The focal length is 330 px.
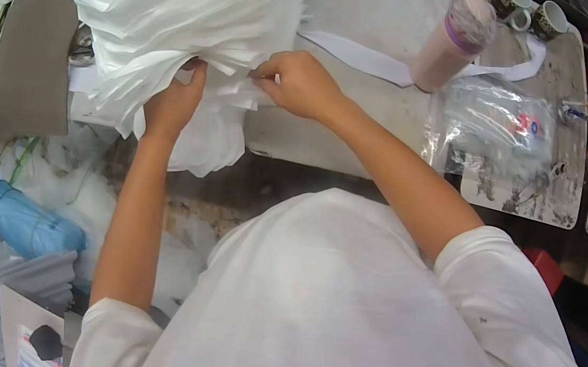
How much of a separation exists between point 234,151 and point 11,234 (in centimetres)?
161.3

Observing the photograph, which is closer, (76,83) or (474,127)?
(474,127)

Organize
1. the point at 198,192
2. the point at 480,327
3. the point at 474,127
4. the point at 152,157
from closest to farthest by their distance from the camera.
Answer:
the point at 480,327 → the point at 152,157 → the point at 474,127 → the point at 198,192

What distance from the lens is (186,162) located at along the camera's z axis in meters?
0.56

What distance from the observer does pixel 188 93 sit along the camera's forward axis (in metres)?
0.39

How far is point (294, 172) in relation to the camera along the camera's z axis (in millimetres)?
1530

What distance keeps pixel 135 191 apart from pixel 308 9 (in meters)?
0.50

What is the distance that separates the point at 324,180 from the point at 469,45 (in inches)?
48.84

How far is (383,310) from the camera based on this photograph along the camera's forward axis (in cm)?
24.5

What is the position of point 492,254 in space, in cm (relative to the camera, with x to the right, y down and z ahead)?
(21.4, 7.4, 29.6)

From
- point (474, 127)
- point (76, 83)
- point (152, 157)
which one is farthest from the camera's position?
point (76, 83)

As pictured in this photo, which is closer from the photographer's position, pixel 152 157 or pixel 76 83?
pixel 152 157

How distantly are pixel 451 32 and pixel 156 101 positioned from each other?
0.42 metres

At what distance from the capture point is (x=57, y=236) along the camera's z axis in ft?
4.38

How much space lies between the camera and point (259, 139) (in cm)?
63.2

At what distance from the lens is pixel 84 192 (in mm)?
1458

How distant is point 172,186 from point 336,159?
3.516ft

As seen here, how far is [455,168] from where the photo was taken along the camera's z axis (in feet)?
2.04

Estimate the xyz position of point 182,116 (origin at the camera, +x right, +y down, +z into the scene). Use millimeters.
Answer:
(-141, -87, 396)

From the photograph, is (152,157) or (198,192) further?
(198,192)

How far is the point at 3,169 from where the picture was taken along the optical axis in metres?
1.46

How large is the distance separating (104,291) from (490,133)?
0.70m

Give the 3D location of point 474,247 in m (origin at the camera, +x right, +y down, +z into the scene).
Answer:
(0.197, 0.068, 0.311)
